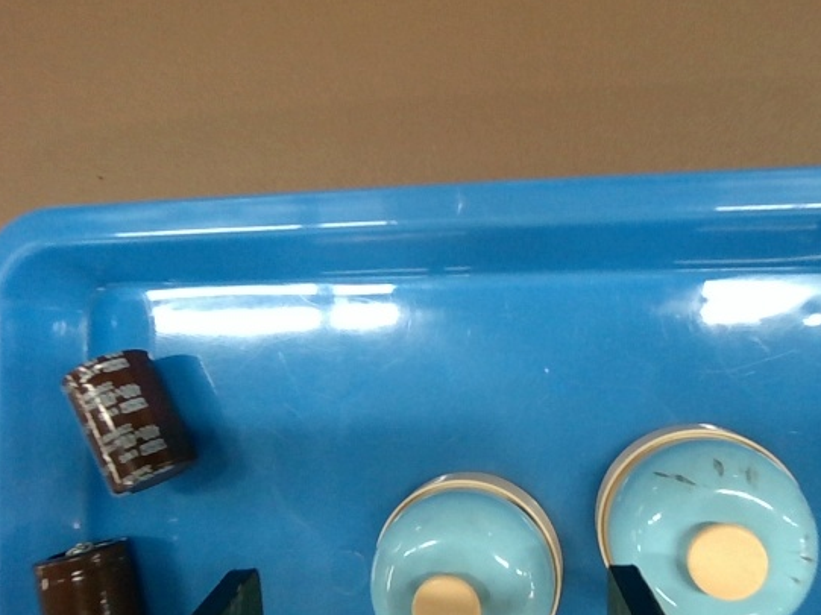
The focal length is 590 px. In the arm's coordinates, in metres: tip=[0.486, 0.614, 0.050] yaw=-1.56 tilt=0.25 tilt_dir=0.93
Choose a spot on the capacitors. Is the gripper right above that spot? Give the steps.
Capacitors: at (88, 606)
Where the gripper would land: (438, 573)
Offset right in the image ~ -0.134 m
Offset up in the image ~ -0.025 m
Image right, in the arm's axes = (cos(yaw), sin(yaw)) = (cos(-1.56), sin(-1.56)) = (0.011, -1.000)
Image up, in the arm's axes = (-sin(yaw), cos(yaw)) = (1.000, 0.011)
Move = offset right * image right + offset up * image up = -0.134 * (0.011, -1.000) + (-0.025) * (1.000, 0.011) = (-0.026, 0.134) m
New position = tip + move = (0.486, 0.614) + (-0.026, 0.134) = (0.460, 0.748) m
Distance to move = sqrt((-0.026)**2 + 0.134**2) = 0.136 m
Lined up (within 0.02 m)? 0.136 >= 0.02, so no
